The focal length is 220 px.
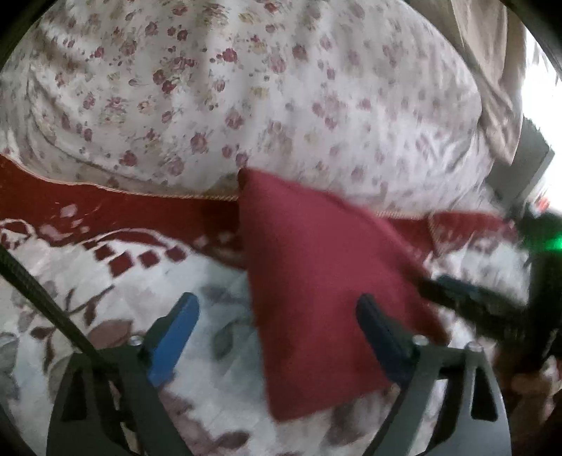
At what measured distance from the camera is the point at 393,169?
36.7cm

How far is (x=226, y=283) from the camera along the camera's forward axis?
206 mm

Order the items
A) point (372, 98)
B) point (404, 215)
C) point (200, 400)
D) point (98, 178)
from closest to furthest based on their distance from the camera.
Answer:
point (200, 400), point (98, 178), point (372, 98), point (404, 215)

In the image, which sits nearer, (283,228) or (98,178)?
(283,228)

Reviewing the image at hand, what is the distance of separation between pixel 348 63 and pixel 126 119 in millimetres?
381

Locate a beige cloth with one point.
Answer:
[492, 70]

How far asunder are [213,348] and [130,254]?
0.136 metres

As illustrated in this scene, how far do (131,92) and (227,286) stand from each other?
1.050ft

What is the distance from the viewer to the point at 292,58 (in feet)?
0.848

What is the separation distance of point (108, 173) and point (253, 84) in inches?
10.41

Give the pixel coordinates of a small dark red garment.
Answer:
(316, 281)

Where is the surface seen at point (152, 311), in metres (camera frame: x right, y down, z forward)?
(-0.112, 0.068, 0.160)

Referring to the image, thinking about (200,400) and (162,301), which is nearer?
(200,400)

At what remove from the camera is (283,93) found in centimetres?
27.8

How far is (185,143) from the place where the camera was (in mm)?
268

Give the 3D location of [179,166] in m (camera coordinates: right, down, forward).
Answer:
(-0.144, -0.101, 0.281)

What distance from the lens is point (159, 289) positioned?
17.8 cm

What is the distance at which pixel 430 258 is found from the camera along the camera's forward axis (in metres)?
0.356

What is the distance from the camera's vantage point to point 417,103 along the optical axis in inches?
13.68
